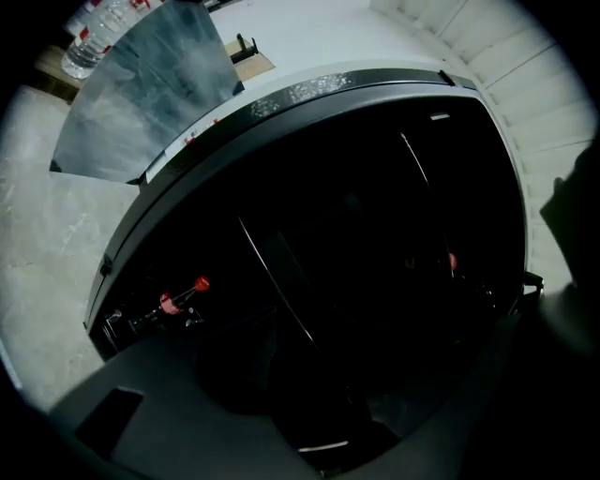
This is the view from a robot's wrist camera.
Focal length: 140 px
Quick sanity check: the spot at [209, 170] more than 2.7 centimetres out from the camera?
Yes.
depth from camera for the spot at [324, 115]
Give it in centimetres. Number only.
6
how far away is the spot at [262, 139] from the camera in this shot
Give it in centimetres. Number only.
6
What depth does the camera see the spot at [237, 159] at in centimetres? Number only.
7
